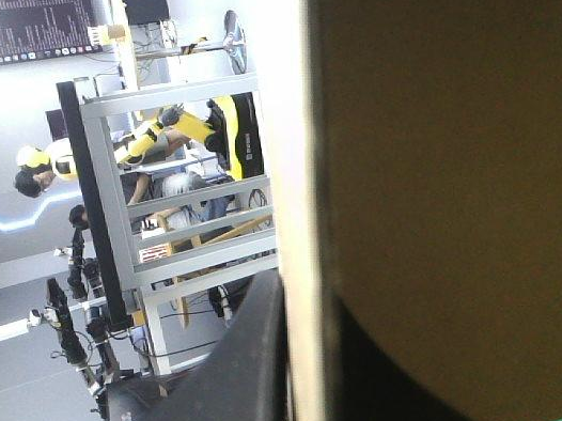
does the point at (42, 236) sit further than 8.7 metres away from the lens
(yes/no)
no
What's the distance to the point at (121, 27) from the camera position, in m?
4.54 metres
Between the point at (367, 361) and the point at (192, 180), what's the distance, in m?
4.94 metres
What's the depth of the point at (110, 367) in this frame, in m?
2.39 metres
What distance separates the point at (222, 280) from the point at (110, 367), in m?
0.60 metres
The point at (222, 280) is how far from the camera, in m?
2.39 metres
How far is the point at (121, 27) from the point at (42, 236), in m?
2.61 metres
